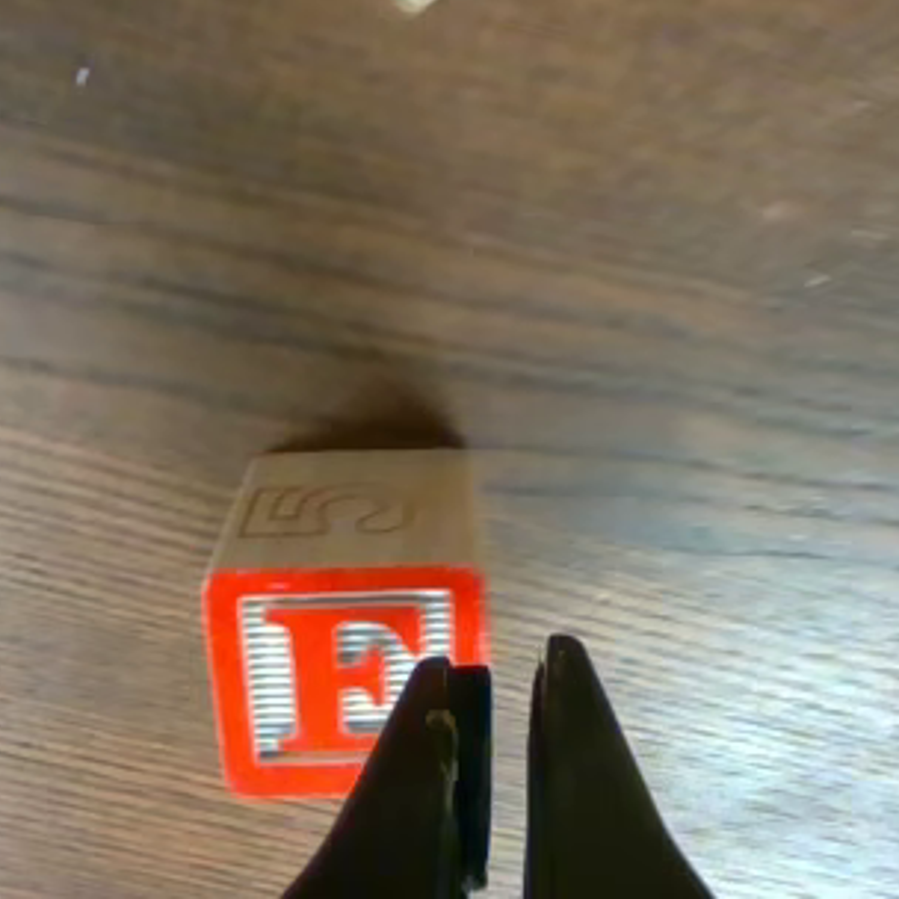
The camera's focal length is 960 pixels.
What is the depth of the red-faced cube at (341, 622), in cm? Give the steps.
Physical size ≈ 2.9 cm
Edges: (208, 629), (483, 615)
Apparent size = √((483 − 208)² + (629 − 615)²) = 275 px
Depth = focal length × physical size ÷ apparent size = 960 × 2.9 ÷ 275 = 10.1 cm
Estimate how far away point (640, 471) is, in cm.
13.3
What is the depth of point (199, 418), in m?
0.128
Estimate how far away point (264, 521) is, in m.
0.112
